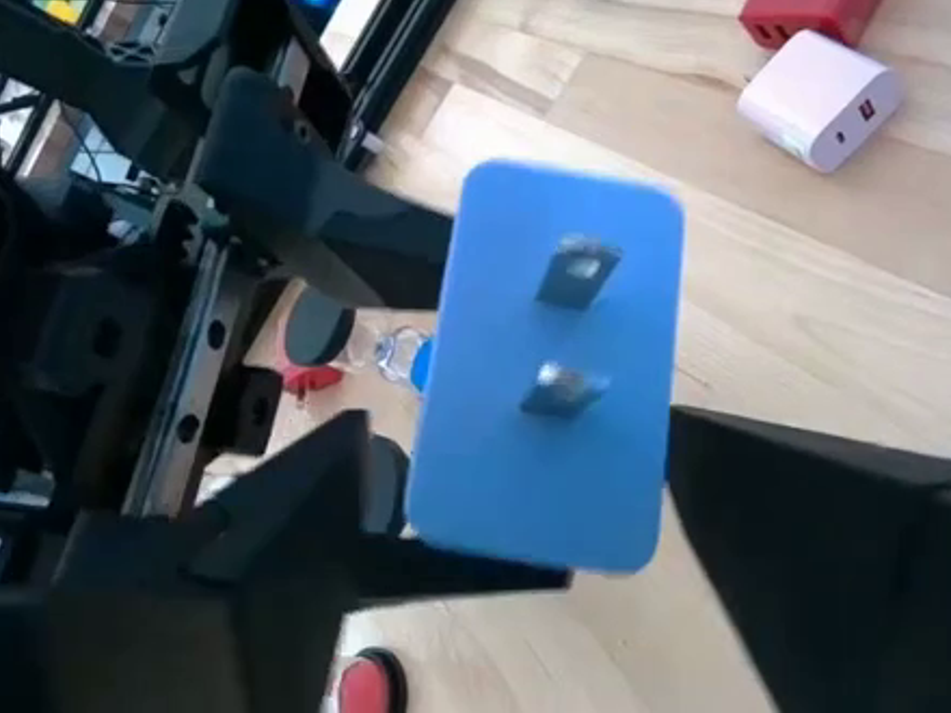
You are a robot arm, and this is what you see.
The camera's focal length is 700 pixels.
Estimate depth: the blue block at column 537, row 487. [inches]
3.1 in.
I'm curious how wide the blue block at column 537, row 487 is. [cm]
2.8 cm.
